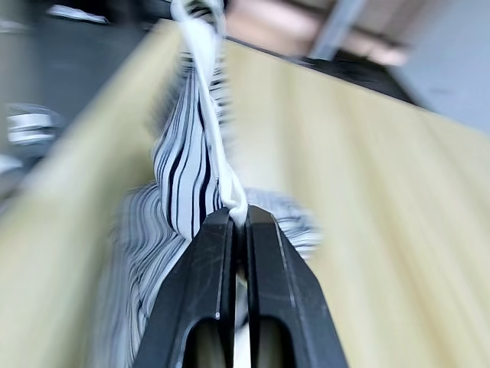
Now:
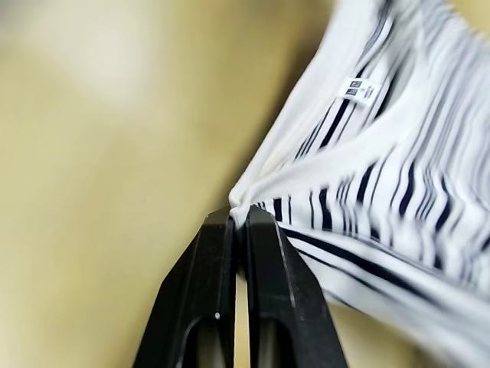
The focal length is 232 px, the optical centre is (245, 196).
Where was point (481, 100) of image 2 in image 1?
[320, 176]
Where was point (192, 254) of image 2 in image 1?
on the gripper
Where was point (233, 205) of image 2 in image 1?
on the gripper
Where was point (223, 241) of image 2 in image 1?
on the gripper
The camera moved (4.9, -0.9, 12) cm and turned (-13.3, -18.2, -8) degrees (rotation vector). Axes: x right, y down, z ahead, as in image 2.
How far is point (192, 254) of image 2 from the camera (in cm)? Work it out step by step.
Match in image 1: it moves with the camera, so can't triangulate
Depth by eye ≈ 6.6 cm
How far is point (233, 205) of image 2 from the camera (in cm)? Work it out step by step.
Match in image 1: it moves with the camera, so can't triangulate
Depth by eye ≈ 9.6 cm
